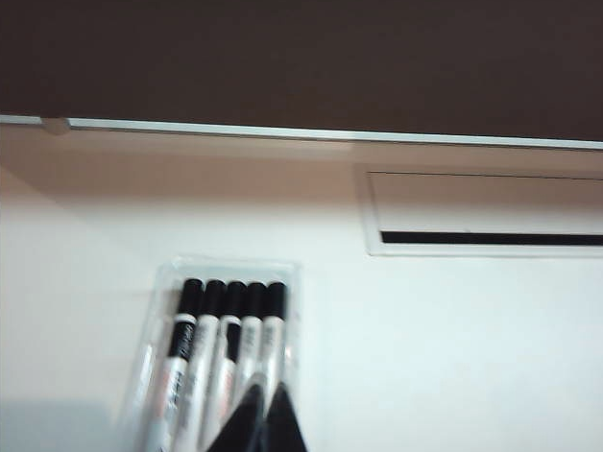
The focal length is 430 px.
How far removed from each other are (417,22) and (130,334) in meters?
0.328

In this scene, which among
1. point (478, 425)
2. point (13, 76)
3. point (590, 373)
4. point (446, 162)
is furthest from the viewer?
point (446, 162)

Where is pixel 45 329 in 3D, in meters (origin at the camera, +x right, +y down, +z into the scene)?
(-0.183, 0.074, 0.317)

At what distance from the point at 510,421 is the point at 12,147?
489 millimetres

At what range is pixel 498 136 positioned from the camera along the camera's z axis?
18.60 inches

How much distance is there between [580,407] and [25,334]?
0.403m

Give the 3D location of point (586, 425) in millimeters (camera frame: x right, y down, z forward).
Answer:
(203, 143, 307)

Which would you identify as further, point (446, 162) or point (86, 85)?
point (446, 162)

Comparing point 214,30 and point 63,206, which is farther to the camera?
point 63,206

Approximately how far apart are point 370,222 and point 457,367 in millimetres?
146

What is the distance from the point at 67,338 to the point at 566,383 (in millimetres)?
367

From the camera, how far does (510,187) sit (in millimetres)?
455

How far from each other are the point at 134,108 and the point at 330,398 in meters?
0.315

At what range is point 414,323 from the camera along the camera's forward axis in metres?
0.346

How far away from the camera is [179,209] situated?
0.397m

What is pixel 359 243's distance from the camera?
39.2cm

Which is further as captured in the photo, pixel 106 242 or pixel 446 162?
pixel 446 162

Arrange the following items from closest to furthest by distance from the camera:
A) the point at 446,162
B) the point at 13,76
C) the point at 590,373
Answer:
the point at 590,373, the point at 13,76, the point at 446,162

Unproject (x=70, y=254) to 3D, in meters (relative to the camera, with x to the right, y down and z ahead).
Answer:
(-0.186, 0.023, 0.357)

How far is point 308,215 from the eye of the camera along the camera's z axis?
1.335ft

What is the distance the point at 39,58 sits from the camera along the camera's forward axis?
0.370 metres

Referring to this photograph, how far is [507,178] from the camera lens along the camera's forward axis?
46.4 cm

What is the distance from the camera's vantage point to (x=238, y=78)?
39.3 cm
